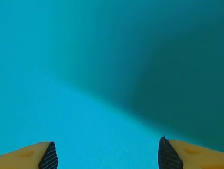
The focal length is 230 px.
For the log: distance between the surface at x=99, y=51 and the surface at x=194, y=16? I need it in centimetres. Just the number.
5
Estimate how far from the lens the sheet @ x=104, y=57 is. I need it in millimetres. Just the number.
126
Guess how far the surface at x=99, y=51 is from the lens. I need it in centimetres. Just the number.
13
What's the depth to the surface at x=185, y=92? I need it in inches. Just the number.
4
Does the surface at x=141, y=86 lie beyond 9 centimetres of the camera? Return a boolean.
true
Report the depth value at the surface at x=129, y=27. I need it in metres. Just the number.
0.12
